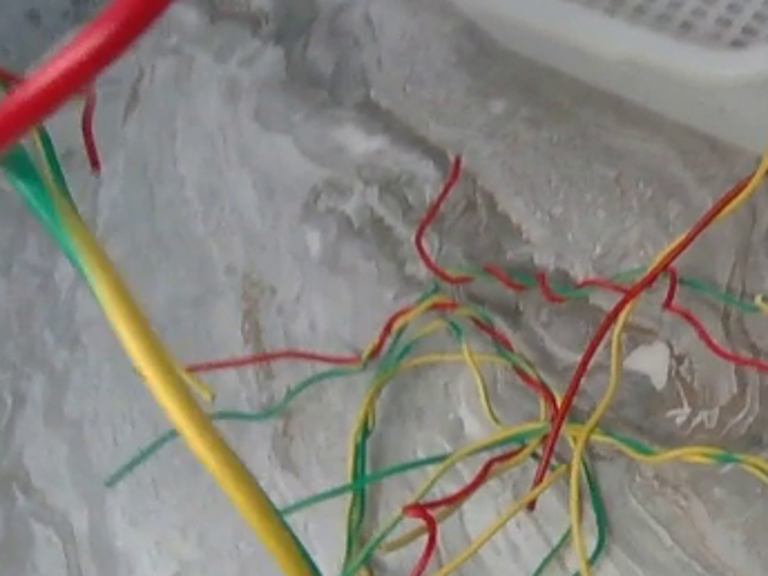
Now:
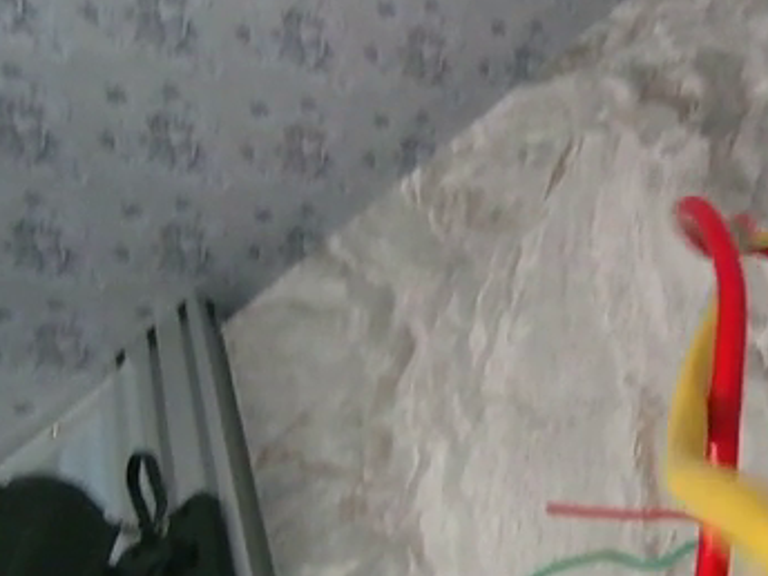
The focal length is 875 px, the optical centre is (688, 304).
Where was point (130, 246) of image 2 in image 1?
out of view
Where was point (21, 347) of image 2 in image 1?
out of view
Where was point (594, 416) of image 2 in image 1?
[198, 310]
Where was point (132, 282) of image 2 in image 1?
out of view
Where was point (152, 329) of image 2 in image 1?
out of view
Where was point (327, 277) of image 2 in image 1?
out of view
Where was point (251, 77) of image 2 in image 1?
out of view
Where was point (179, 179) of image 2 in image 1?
out of view
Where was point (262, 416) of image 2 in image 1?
out of view
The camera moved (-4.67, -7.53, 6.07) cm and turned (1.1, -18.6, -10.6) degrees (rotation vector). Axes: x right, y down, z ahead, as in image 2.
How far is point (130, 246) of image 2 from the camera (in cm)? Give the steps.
In image 1: out of view, so can't triangulate
Depth ≈ 62.9 cm
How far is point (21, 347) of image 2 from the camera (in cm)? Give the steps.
In image 1: out of view, so can't triangulate
Depth ≈ 62.9 cm
